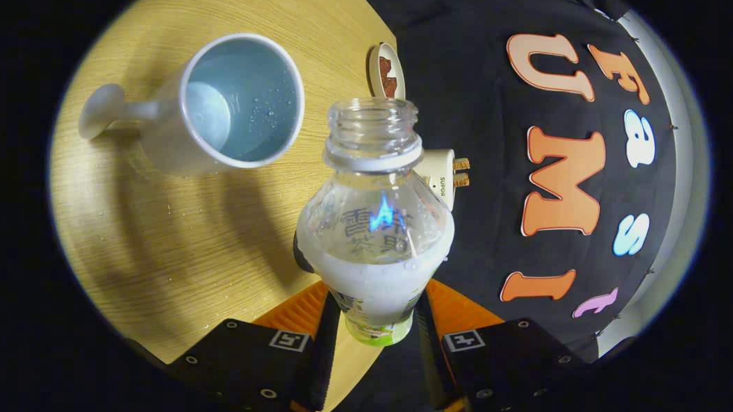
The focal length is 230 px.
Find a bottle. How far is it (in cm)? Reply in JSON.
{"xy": [375, 226], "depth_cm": 7.5}
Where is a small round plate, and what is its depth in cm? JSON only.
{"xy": [384, 58], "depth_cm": 47.0}
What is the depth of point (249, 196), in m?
0.19
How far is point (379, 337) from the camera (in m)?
0.12
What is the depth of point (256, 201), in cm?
19.8
